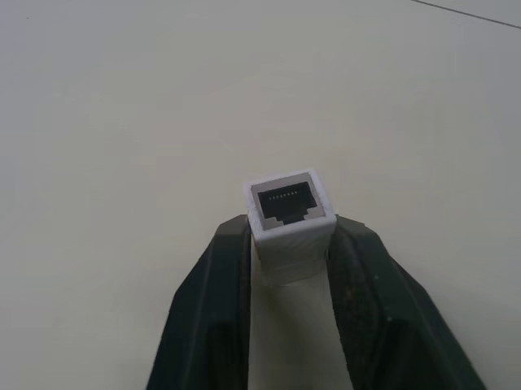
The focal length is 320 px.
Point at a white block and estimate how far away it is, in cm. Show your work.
Location: (291, 217)
Edge pixels: (253, 236), (334, 216)
Apparent size = √((334 - 253)² + (236 - 216)²) = 83 px
Physical size ≈ 2.1 cm
Distance = focal length × physical size / apparent size = 320 × 2.1 / 83 = 8.1 cm
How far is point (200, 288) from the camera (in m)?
0.065
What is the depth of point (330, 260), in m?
0.089
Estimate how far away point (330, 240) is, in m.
0.087
